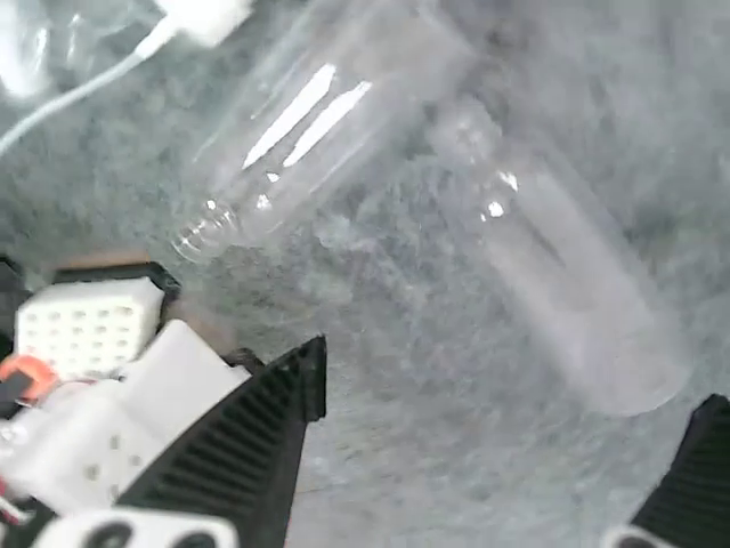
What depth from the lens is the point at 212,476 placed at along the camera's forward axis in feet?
0.291

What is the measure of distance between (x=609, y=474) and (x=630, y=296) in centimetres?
9.8

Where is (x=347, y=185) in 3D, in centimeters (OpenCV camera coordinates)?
(-1.1, -3.3, 19.3)

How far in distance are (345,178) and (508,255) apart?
0.227 feet

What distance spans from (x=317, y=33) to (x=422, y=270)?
3.67 inches

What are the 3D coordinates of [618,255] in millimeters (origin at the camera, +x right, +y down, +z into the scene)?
(92, -7, 195)

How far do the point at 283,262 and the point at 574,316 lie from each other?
0.394 ft

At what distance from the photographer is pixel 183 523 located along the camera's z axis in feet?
0.247

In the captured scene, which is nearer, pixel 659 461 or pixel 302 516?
pixel 659 461

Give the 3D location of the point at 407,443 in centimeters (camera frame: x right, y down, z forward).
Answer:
(1.5, 8.1, 24.7)

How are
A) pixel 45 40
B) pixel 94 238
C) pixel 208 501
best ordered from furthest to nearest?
pixel 94 238 → pixel 45 40 → pixel 208 501

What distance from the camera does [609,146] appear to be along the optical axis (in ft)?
0.584

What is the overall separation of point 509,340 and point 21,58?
0.214 meters

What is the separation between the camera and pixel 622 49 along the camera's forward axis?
0.165m

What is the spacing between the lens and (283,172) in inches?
7.63

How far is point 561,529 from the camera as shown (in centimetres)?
26.6

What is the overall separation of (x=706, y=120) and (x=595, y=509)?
0.190 meters

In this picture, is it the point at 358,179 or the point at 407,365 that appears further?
the point at 407,365

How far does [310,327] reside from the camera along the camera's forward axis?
22.3 cm

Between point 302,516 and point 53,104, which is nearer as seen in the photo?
point 53,104

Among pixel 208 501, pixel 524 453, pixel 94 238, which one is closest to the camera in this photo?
pixel 208 501

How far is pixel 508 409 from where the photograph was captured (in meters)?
0.232

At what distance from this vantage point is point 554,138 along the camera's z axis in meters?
0.179
